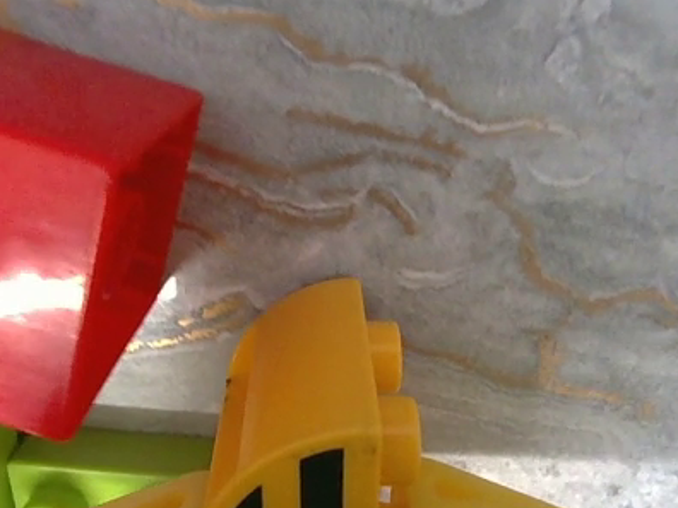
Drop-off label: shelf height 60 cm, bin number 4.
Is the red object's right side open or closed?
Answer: Open and hollow
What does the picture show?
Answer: A close-up of red, yellow-orange and green plastic toy pieces on a grey, marble-patterned surface with brown and white veins.
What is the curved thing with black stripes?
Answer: It is a yellow-orange plastic toy building brick with round studs.
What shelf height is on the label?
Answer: 60 cm
quick q: the spot at pixel 356,259 under 44 mm from the cam? (yes/no)
Answer: no
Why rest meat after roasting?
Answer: Resting lets the juices settle, so less liquid runs out when the meat is cut.
Is it the case that the yellow brick at 295,366 is closer to the camera than the spot at pixel 526,490? (yes/no)
Answer: yes
